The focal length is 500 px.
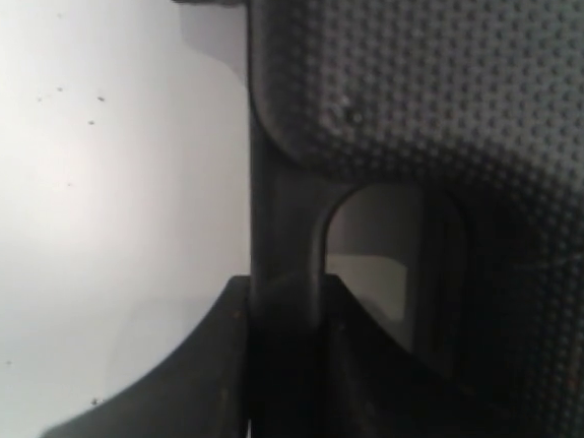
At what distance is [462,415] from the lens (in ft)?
0.208

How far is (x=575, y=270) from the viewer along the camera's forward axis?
0.072 metres

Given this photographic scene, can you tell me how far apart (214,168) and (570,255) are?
80mm

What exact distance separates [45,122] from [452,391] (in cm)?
10.6

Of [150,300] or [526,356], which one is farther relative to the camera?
[150,300]

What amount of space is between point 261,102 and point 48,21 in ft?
0.238

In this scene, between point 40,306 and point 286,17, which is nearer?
point 286,17

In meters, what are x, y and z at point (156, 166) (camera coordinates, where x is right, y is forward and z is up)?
(-0.034, 0.123, 0.013)

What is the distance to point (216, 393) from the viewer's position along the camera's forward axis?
6.9cm

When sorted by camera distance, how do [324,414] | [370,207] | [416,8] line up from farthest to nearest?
[370,207] > [324,414] > [416,8]

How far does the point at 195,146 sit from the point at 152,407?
72mm

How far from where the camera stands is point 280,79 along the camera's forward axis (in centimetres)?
6.7

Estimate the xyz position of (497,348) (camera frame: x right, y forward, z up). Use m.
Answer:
(0.032, 0.081, -0.020)

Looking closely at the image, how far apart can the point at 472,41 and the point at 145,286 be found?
0.331ft

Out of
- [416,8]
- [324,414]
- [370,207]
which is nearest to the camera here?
[416,8]

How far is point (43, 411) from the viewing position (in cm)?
14.2

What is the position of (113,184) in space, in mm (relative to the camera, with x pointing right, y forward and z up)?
(-45, 124, 9)

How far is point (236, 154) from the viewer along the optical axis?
4.85 inches

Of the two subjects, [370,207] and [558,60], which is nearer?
[558,60]

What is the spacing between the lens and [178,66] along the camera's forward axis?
117mm

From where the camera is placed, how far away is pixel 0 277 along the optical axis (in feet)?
0.428

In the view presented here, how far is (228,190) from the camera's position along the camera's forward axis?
0.126m

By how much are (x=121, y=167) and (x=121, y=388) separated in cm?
6.3
